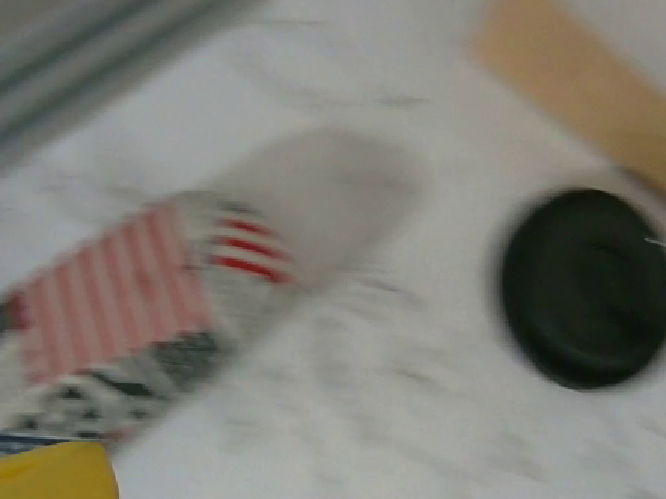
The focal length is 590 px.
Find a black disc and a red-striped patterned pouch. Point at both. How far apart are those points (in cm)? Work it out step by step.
Black disc: pixel (588, 287), depth ≈ 24.2 cm
Red-striped patterned pouch: pixel (122, 314), depth ≈ 18.7 cm
Gap in the image plane ≈ 16.5 cm
Depth gap = 24.2 − 18.7 = 5.5 cm
Distance = √(gap in the image plane² + depth gap²) = √(16.5² + 5.5²) = 17.4 cm
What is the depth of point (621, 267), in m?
0.246
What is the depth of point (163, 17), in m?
0.252
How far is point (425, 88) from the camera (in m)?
0.267
